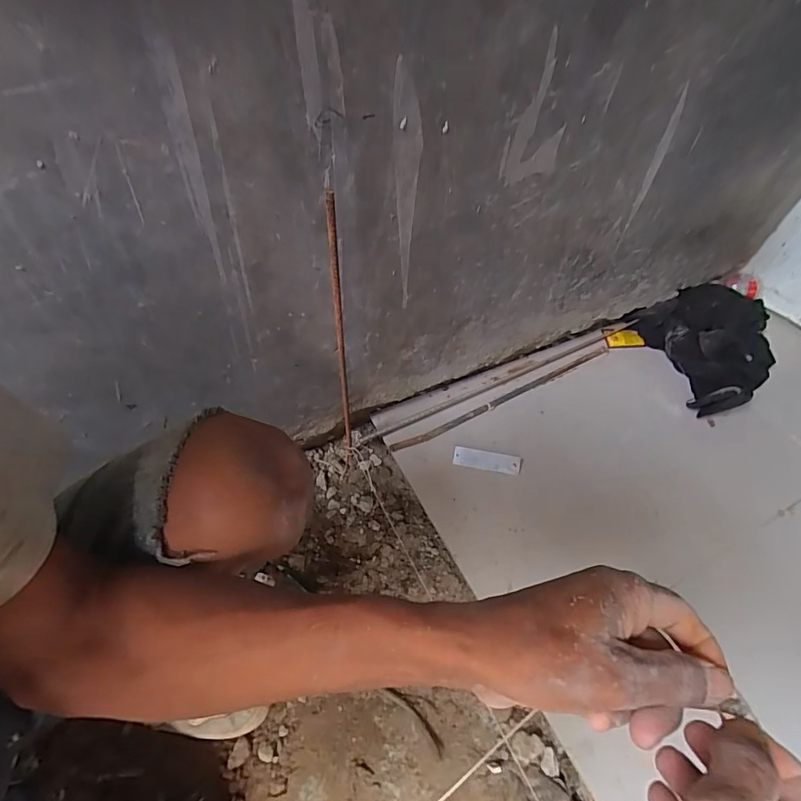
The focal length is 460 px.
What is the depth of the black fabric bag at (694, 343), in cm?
80.6
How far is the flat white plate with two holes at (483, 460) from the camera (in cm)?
68.2
